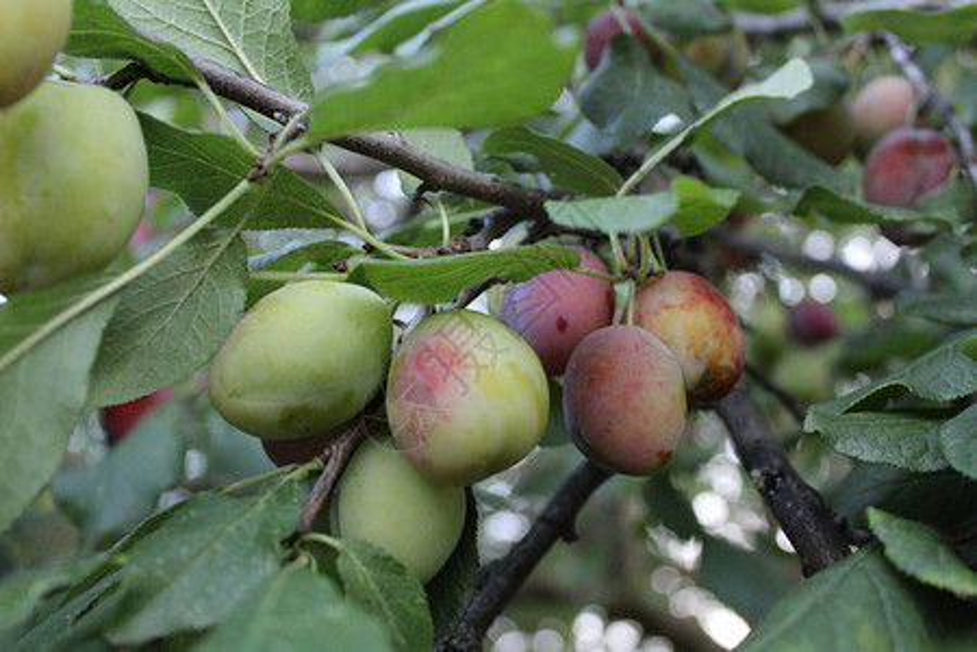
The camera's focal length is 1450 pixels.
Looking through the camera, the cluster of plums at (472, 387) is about 33.1 centimetres away.
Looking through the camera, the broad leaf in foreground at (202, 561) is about 31.1 centimetres away.
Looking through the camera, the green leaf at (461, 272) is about 34.2 centimetres away.
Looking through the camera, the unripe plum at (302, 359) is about 33.4 centimetres away.
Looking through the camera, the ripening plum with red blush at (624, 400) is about 36.1 centimetres away.
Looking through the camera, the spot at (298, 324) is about 33.5 centimetres away.
